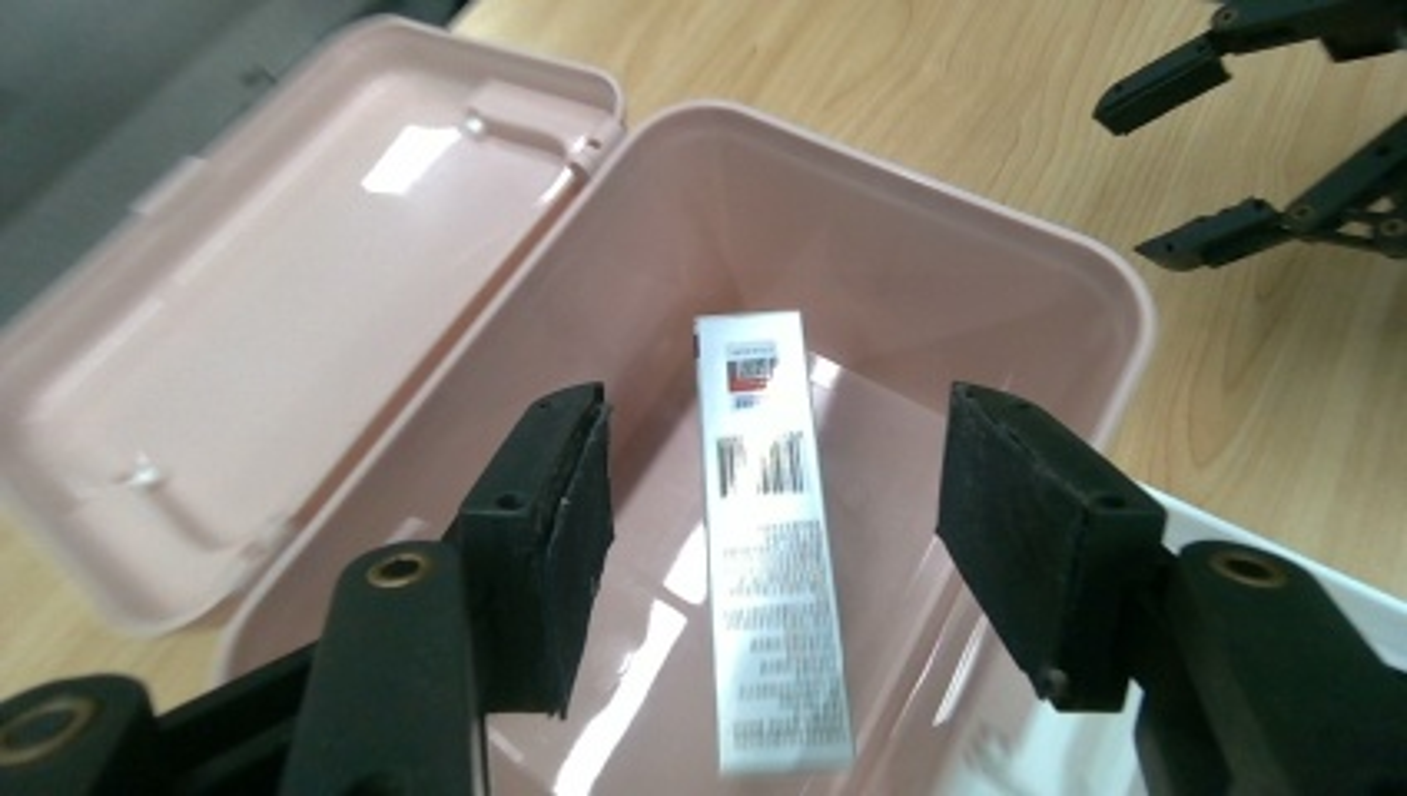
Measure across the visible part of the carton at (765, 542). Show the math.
Physical size ~ 3.4 cm
Edges: (708, 546), (827, 539)
Size in pixels = sqrt((827 - 708)**2 + (546 - 539)**2) = 119 px
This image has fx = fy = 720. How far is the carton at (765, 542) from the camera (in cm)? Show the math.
Distance from the camera = focal length * physical size / size in pixels = 720 * 3.4 / 119 = 20.6 cm
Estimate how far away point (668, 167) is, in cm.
23.4
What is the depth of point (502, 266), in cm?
23.6
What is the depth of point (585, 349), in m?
0.247
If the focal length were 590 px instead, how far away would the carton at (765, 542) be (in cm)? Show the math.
Distance from the camera = focal length * physical size / size in pixels = 590 * 3.4 / 119 = 16.9 cm
